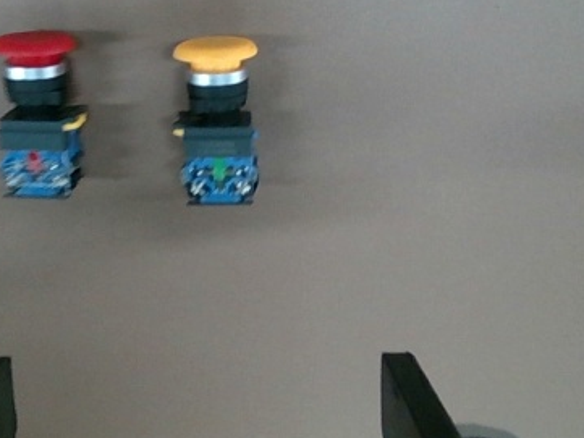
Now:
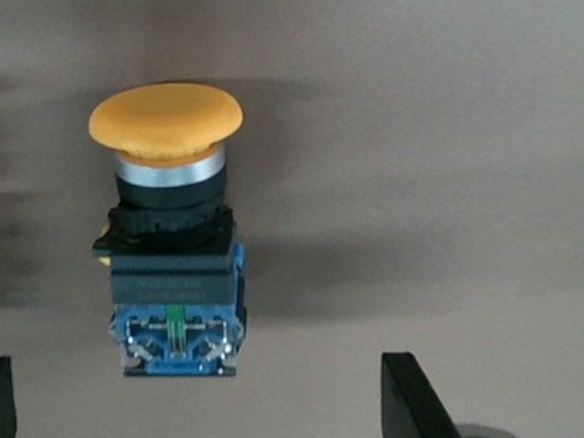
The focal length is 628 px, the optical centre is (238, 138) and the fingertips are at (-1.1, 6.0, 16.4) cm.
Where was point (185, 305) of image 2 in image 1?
[224, 158]
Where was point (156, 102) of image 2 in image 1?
[208, 42]
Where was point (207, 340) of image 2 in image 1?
[236, 181]
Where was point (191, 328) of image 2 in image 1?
[227, 174]
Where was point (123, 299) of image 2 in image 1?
[189, 154]
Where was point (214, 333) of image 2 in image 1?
[240, 177]
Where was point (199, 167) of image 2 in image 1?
[234, 75]
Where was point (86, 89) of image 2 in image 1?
[166, 42]
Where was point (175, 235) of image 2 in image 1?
[220, 115]
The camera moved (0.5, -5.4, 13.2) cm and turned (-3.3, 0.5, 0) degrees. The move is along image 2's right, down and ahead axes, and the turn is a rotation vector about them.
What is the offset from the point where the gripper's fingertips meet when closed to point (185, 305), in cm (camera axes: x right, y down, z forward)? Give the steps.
In image 1: (224, 158)
Lens distortion: small
Corrected for the turn = (224, 158) rotated by (3.3, -0.5, 0) degrees = (219, 122)
Disparity in y = 122 − 305 = -183 px
Pixels from centre = 122 − 138 = -16 px
Depth = (focal length × move down − pixels from centre × move ahead) ÷ disparity = (628 × (-5.4) − (-16) × 13.2) ÷ (-183) = (-3391.2 − (-211.2)) ÷ (-183) = -3180 ÷ (-183) = 17.4 cm
Right of the camera = (x − centre x) × depth ÷ focal length = (185 − 238) × 17.4 ÷ 628 = -1.5 cm
Down from the camera = (y − centre y) × depth ÷ focal length = (305 − 138) × 17.4 ÷ 628 = 4.6 cm
From the fingertips = (right, down, depth) − fingertips = (-1.5, 4.6, 17.4) − (-1.1, 6.0, 16.4) = (-0.4, -1.4, 1.0) cm
Would the fingertips close on that exact spot? maybe
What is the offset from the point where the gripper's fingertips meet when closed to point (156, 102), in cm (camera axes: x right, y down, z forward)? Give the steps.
In image 1: (208, 42)
Lens distortion: small
Corrected for the turn = (208, 42) rotated by (3.3, -0.5, 0) degrees = (202, 5)
Disparity in y = 5 − 102 = -97 px
Pixels from centre = 5 − 138 = -133 px
Depth = (focal length × move down − pixels from centre × move ahead) ÷ disparity = (628 × (-5.4) − (-133) × 13.2) ÷ (-97) = (-3391.2 − (-1755.6)) ÷ (-97) = -1635.6 ÷ (-97) = 16.9 cm
Right of the camera = (x − centre x) × depth ÷ focal length = (156 − 238) × 16.9 ÷ 628 = -2.2 cm
Down from the camera = (y − centre y) × depth ÷ focal length = (102 − 138) × 16.9 ÷ 628 = -1.0 cm
From the fingertips = (right, down, depth) − fingertips = (-2.2, -1.0, 16.9) − (-1.1, 6.0, 16.4) = (-1.1, -7.0, 0.5) cm
Would the fingertips close on that exact spot? no
